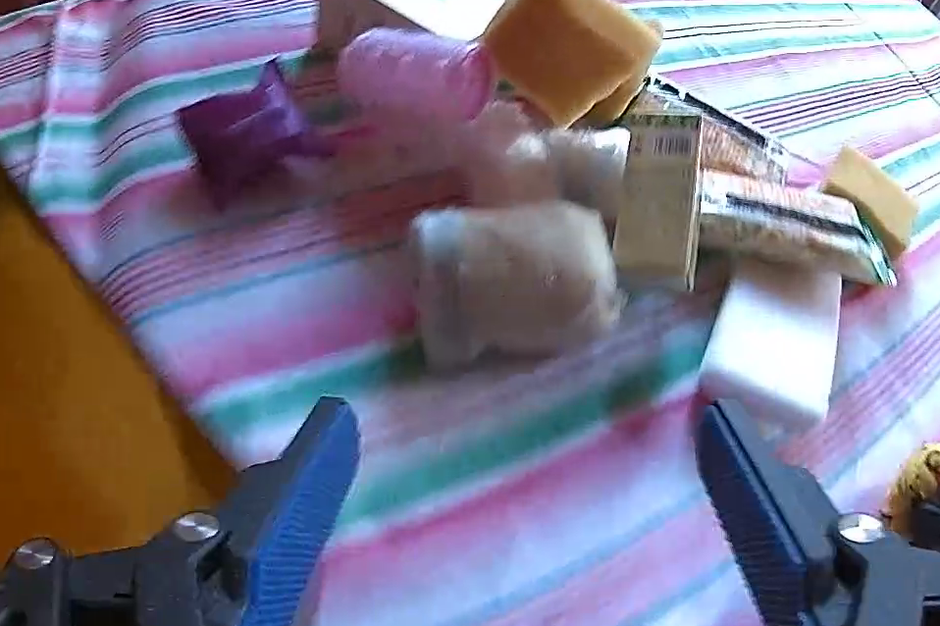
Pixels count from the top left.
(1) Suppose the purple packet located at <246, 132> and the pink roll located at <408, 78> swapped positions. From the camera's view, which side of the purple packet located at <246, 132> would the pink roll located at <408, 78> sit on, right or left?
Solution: left
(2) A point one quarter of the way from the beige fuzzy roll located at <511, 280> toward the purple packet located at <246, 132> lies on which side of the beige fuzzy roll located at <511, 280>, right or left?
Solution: left
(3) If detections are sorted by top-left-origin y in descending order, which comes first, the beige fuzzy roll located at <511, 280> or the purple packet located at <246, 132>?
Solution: the beige fuzzy roll
